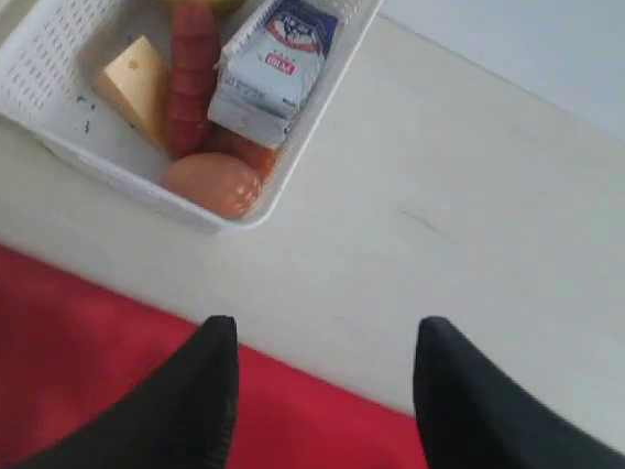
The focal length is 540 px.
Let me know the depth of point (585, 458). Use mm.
About 69 mm
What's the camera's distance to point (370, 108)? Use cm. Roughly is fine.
About 39 cm
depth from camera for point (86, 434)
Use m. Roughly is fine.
About 0.07 m
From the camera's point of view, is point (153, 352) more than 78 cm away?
No
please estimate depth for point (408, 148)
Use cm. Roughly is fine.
About 39 cm
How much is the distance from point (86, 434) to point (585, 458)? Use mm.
About 64 mm
